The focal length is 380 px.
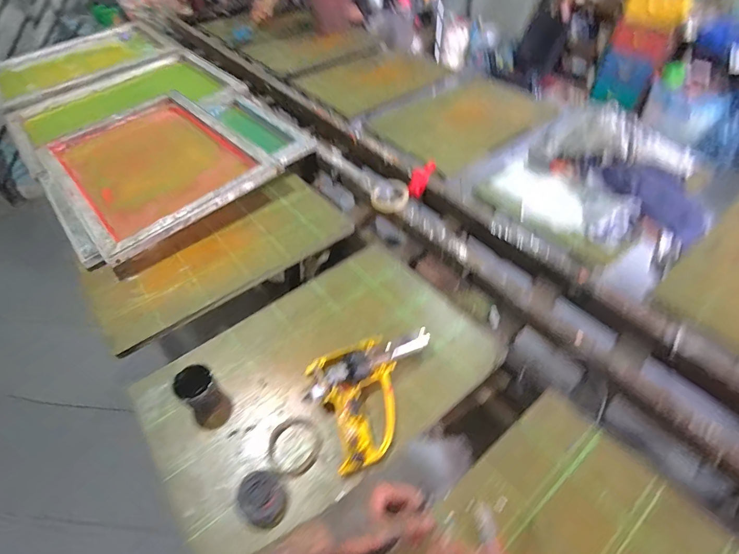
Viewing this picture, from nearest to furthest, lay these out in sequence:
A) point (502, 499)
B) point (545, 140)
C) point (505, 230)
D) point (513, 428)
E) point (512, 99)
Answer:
point (502, 499), point (513, 428), point (505, 230), point (545, 140), point (512, 99)

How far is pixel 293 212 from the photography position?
3.408ft

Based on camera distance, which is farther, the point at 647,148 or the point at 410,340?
the point at 647,148

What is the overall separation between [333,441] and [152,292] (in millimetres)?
553

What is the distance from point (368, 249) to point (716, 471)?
735 millimetres

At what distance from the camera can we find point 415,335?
2.352 feet

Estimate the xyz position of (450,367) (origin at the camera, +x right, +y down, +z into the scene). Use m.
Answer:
(0.153, 0.171, 0.723)

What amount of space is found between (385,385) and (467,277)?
12.43 inches

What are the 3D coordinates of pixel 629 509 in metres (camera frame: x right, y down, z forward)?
(0.382, 0.342, 0.560)

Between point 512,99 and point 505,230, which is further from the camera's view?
point 512,99

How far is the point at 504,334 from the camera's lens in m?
0.795

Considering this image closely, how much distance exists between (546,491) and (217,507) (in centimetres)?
50.0

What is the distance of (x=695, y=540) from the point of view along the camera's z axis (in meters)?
0.544

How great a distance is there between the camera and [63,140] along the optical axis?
1181mm

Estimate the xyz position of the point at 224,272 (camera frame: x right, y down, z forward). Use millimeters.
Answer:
(-348, -10, 913)

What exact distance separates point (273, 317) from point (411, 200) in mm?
506

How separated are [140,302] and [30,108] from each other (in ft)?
3.849

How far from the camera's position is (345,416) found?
2.101ft

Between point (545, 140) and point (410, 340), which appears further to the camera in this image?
point (545, 140)

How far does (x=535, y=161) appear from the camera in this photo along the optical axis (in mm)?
1156

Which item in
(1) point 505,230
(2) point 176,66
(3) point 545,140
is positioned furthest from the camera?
(2) point 176,66

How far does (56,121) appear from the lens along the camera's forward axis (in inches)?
58.74

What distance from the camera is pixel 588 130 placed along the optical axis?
1.005 m
